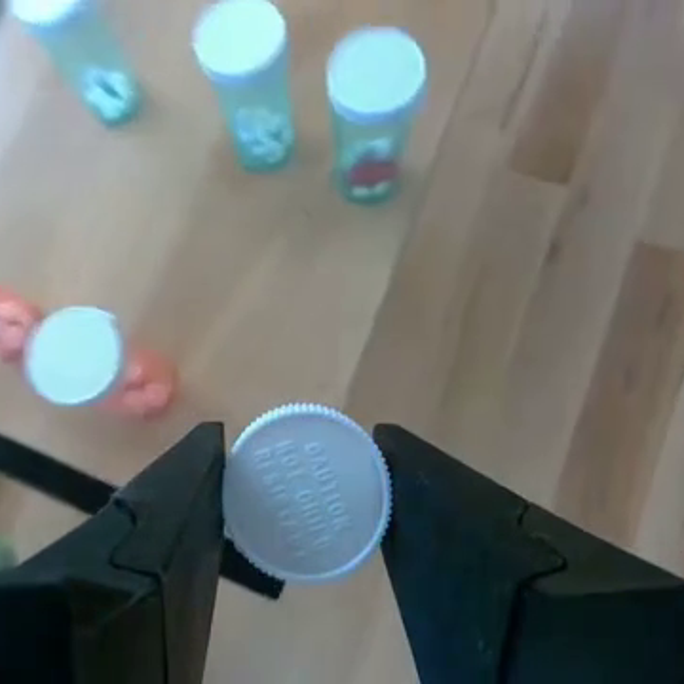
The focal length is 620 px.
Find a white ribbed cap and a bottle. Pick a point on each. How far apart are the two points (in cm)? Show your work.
White ribbed cap: pixel (306, 474), depth ~ 9.3 cm
Bottle: pixel (238, 37), depth ~ 17.3 cm
Difference in the image plane ~ 10.7 cm
Depth difference = 17.3 - 9.3 = 8.0 cm
Straight-line distance = sqrt(difference in the image plane**2 + depth difference**2) = sqrt(10.7**2 + 8.0**2) = 13.4 cm
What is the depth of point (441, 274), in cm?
36.0
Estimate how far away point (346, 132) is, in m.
0.18
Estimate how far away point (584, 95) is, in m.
0.37
